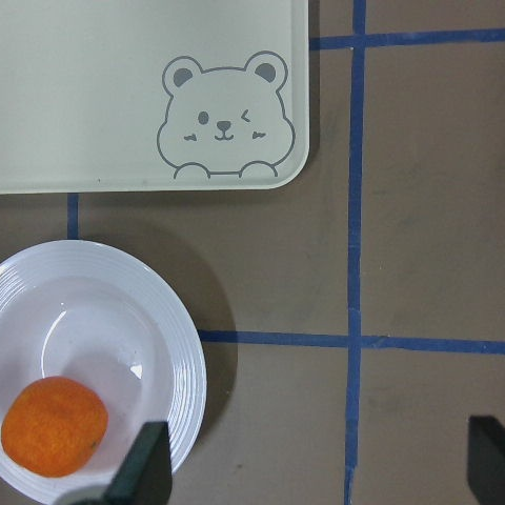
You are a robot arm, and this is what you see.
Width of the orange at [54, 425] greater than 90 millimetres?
No
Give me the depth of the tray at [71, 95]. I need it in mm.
It's 417 millimetres away.
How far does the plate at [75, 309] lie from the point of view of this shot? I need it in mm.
It's about 417 millimetres away.
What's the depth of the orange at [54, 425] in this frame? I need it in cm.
Estimated at 36.7 centimetres.
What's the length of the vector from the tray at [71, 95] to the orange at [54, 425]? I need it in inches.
My estimate is 10.6 inches.
